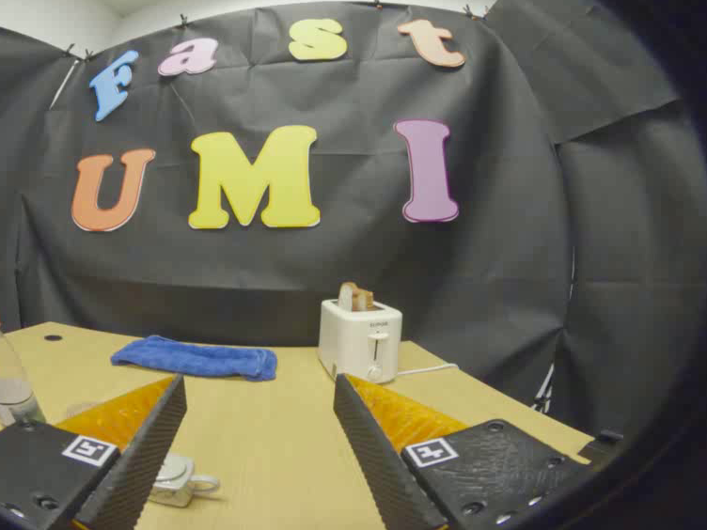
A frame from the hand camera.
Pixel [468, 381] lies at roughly 21.8 in from the camera.
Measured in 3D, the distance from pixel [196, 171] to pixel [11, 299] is 36.7 in.
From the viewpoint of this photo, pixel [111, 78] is 27.3 in away.
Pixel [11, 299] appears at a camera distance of 21.2 in.
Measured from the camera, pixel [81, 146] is 26.5 in away.
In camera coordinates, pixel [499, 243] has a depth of 29.8 in.
